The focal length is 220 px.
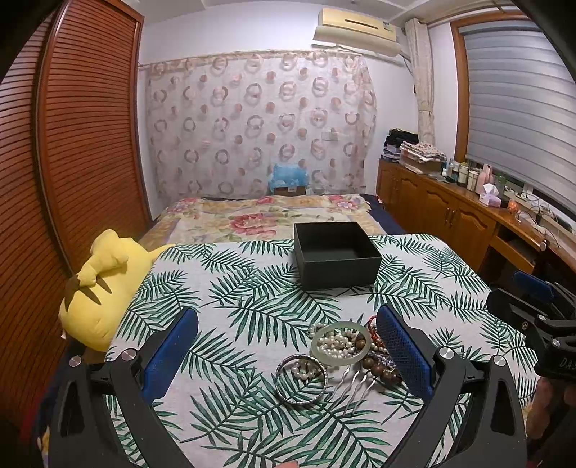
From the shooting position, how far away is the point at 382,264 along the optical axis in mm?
406

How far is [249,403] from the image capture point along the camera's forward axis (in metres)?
0.192

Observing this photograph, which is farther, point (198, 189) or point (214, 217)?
point (198, 189)

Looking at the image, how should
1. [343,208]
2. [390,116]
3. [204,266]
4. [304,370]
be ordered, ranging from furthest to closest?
[390,116] > [343,208] > [204,266] > [304,370]

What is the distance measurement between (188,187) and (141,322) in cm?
210.1

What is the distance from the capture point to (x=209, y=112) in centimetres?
173.6

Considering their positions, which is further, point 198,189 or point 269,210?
point 198,189

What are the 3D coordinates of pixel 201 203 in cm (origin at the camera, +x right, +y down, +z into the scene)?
(-59.6, -28.7, 143.1)

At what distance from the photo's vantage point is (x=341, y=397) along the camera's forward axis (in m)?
0.195

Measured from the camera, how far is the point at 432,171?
59.67 inches

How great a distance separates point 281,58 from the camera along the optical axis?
1.552 meters

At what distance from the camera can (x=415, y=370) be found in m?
0.065

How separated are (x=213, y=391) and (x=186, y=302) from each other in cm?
16.1

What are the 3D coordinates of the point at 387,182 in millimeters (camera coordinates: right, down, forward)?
(1032, -643, 2053)

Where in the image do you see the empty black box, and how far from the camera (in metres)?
(336, 253), 0.438 metres

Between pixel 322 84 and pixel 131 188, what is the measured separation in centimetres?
187.7

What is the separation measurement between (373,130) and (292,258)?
2.153m

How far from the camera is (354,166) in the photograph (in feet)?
7.003
